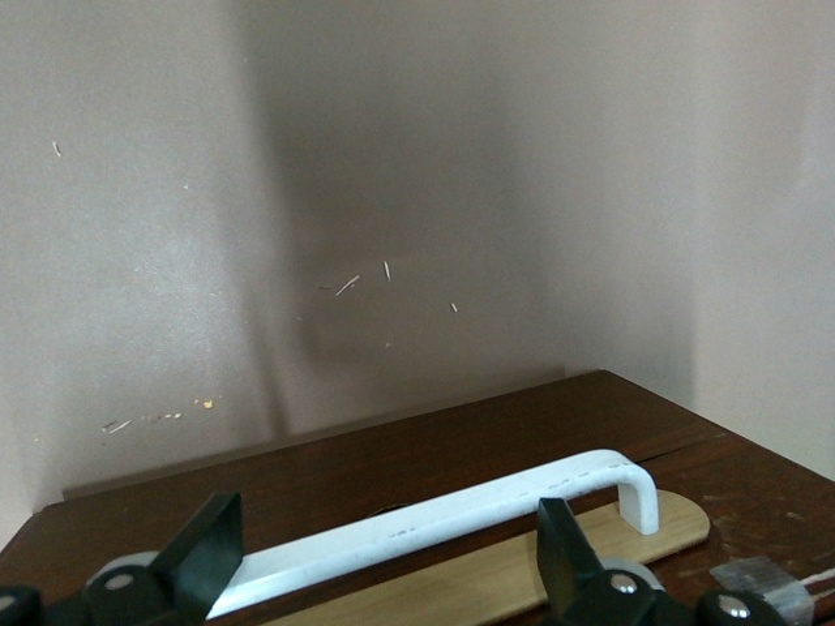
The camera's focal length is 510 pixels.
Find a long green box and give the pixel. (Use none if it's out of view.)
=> none
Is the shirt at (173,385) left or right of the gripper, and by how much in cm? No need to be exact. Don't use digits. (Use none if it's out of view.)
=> none
